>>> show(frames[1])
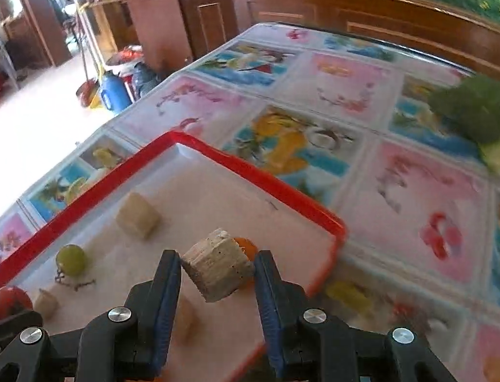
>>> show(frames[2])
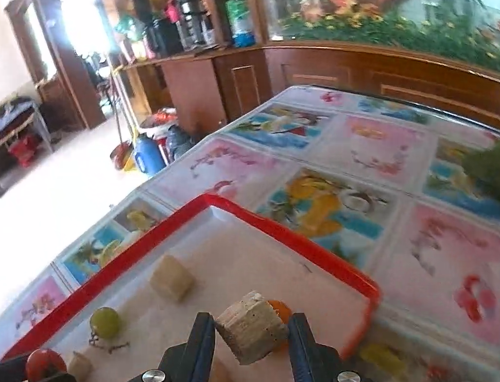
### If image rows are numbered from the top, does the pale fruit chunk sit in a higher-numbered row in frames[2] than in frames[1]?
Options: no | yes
yes

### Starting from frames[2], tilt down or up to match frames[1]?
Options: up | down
down

